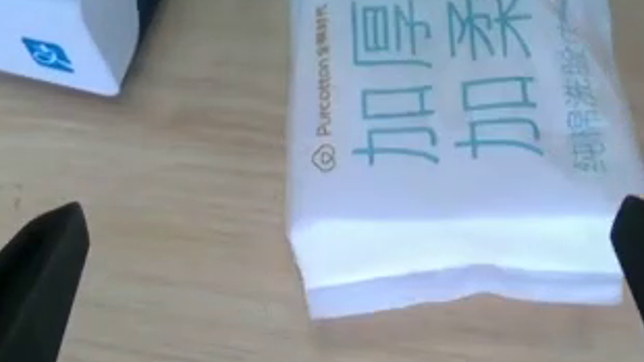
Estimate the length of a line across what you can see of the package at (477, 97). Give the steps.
True size ≈ 10.4 cm
Endpoints: (291, 97), (624, 97)
Size in pixels = 624 − 291 = 333 px
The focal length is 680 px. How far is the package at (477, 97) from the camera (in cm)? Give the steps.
Distance = focal length × true size ÷ size in pixels = 680 × 10.4 ÷ 333 = 21.2 cm
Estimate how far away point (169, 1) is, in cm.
31.1
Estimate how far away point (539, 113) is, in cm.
20.6
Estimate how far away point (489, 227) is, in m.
0.199
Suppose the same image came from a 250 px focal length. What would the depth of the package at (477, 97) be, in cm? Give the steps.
Distance = focal length × true size ÷ size in pixels = 250 × 10.4 ÷ 333 = 7.8 cm
